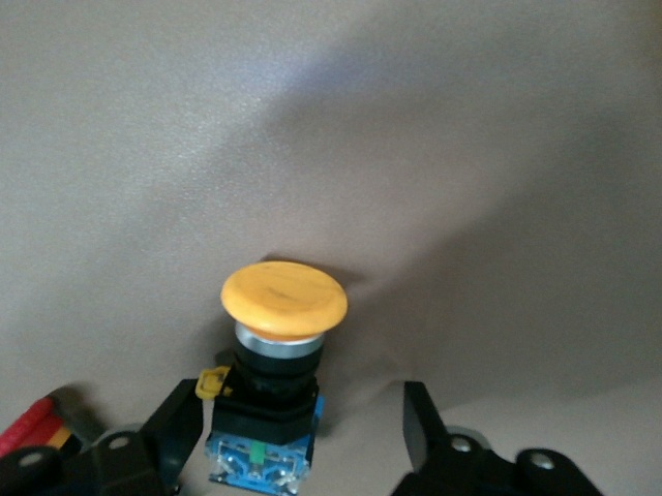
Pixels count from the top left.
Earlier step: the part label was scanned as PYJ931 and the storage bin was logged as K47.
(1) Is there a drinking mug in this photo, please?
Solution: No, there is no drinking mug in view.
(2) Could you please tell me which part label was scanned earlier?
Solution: The part label scanned earlier was PYJ931.
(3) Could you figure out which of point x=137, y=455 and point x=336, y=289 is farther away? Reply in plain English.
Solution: Ranking point x=137, y=455 and point x=336, y=289 by depth, the farther comes out as point x=336, y=289.
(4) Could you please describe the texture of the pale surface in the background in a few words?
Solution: Fine-grained and slightly speckled
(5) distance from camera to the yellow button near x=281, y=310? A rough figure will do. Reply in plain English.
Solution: The estimated depth of the yellow button near x=281, y=310 from the camera is 12 cm.
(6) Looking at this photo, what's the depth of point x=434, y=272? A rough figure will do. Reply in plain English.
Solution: Measured from the camera, point x=434, y=272 is 14 cm away.
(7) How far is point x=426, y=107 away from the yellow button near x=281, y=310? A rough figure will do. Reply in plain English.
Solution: The distance separating point x=426, y=107 and the yellow button near x=281, y=310 is roughly 8 cm.
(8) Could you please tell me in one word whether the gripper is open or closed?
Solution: Open
